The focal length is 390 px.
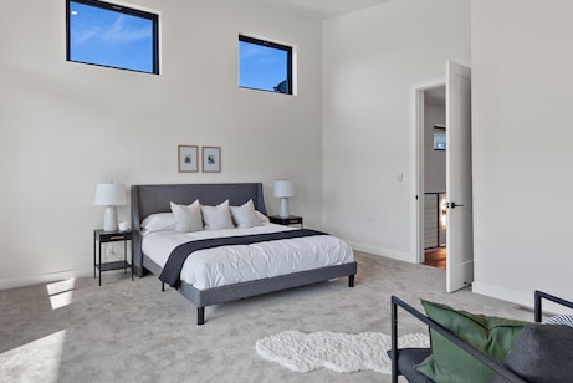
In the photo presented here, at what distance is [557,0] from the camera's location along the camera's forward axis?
3.83 m

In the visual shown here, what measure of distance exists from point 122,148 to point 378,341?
11.5ft

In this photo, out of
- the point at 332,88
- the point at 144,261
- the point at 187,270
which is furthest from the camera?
the point at 332,88

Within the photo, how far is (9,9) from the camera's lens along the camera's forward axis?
147 inches

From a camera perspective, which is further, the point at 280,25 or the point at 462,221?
the point at 280,25

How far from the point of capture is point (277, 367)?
2.60m

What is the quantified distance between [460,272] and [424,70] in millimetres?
2715

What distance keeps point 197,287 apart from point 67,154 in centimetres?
231

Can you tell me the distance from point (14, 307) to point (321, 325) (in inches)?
109

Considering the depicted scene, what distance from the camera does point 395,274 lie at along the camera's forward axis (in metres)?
5.02

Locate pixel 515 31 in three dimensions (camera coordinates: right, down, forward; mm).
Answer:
(2253, -1601, 4076)

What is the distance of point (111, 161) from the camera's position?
14.8 feet

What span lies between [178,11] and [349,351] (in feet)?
14.8

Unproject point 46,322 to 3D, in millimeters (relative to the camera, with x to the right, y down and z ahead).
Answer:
(-1999, 1091, 3106)

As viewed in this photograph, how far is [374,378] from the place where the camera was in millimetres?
2527

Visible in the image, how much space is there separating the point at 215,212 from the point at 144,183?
3.21ft

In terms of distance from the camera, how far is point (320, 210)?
6774 millimetres

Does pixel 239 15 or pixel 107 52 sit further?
pixel 239 15

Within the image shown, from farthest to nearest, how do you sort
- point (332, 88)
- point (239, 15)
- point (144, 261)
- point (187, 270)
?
point (332, 88) → point (239, 15) → point (144, 261) → point (187, 270)

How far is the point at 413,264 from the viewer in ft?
18.3

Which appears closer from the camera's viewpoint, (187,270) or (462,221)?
(187,270)

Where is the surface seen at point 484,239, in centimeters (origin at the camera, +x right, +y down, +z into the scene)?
(205, 49, 439)

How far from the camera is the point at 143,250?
14.3 feet
